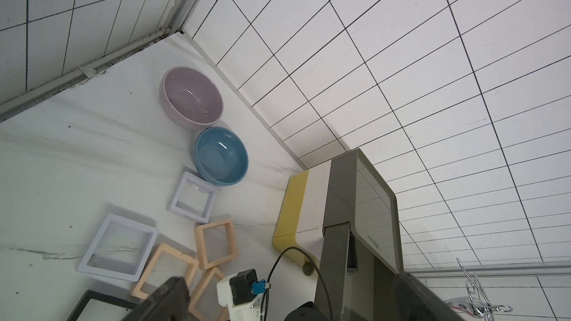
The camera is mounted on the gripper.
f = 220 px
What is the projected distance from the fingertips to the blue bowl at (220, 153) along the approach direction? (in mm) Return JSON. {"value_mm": 376}
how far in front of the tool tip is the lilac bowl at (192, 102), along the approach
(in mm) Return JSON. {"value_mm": 396}
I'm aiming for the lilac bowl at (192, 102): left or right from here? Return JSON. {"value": "left"}
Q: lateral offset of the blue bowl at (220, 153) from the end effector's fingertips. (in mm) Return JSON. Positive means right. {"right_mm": -138}
